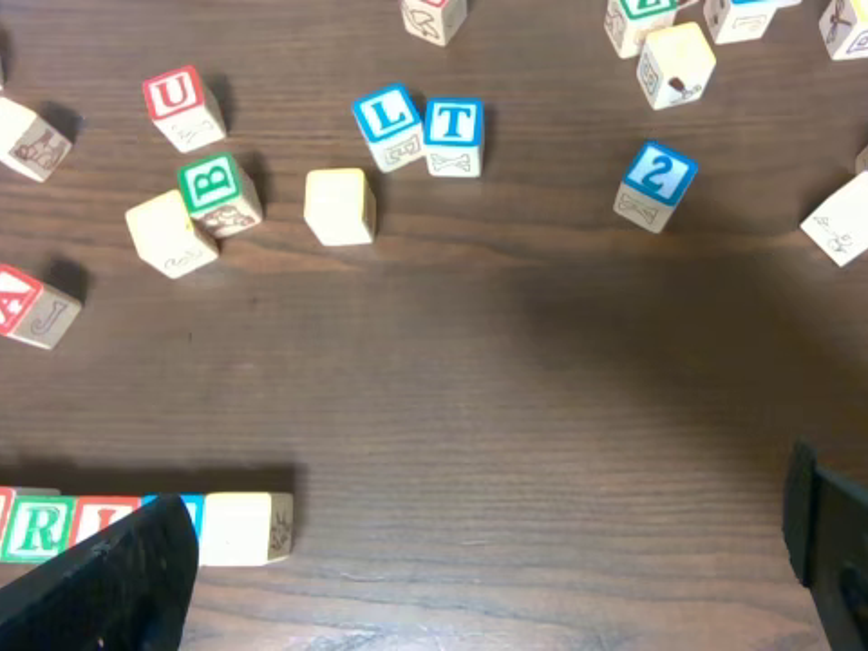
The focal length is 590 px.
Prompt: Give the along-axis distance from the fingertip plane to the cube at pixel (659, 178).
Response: 22.7 cm

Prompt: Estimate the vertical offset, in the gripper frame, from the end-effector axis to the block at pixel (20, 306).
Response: 4.2 cm down

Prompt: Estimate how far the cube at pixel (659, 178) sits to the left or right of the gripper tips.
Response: 8.9 cm to the right

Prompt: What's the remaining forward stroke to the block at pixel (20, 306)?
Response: 19.3 cm

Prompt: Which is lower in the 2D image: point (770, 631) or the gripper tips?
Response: point (770, 631)

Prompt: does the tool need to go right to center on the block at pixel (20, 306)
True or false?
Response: false

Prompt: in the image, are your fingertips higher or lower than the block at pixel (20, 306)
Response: lower

